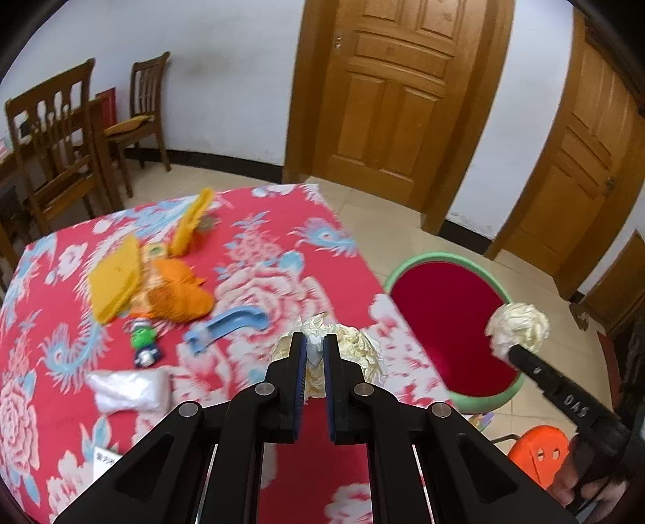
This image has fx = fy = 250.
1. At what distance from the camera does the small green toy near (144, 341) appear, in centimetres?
17.0cm.
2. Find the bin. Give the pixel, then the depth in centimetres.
(444, 323), 43.9cm
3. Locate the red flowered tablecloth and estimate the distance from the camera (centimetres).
(261, 258), 27.6cm
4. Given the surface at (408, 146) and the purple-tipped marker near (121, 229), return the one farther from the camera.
This image doesn't seem to have a purple-tipped marker in it.
